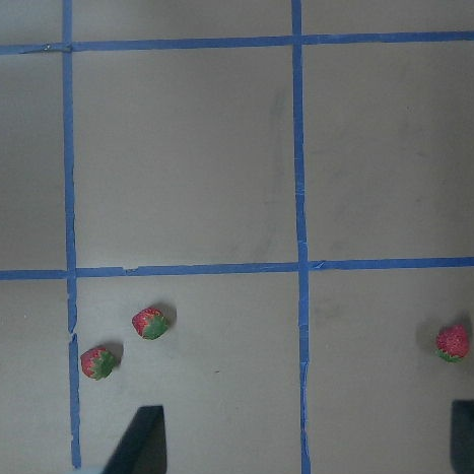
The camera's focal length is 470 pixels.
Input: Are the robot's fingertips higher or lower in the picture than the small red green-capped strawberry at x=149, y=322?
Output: In the picture, the robot's fingertips appear lower than the small red green-capped strawberry at x=149, y=322.
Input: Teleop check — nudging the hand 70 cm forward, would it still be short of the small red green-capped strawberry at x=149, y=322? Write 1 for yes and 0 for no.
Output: 0
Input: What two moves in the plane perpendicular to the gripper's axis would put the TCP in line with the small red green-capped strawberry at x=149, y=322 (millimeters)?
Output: It's 134 mm to the left and 51 mm down.
